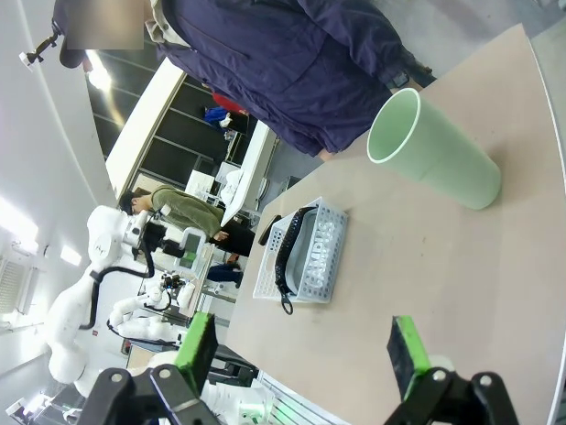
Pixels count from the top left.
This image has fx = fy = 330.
deeper object, the cup at (438, 153) vs the spot at pixel (260, 179) - the spot at pixel (260, 179)
the spot at pixel (35, 416) depth beyond the spot at pixel (466, 342) - 2409 mm
less depth (the spot at pixel (516, 157) vs the spot at pixel (297, 189)) - the spot at pixel (516, 157)
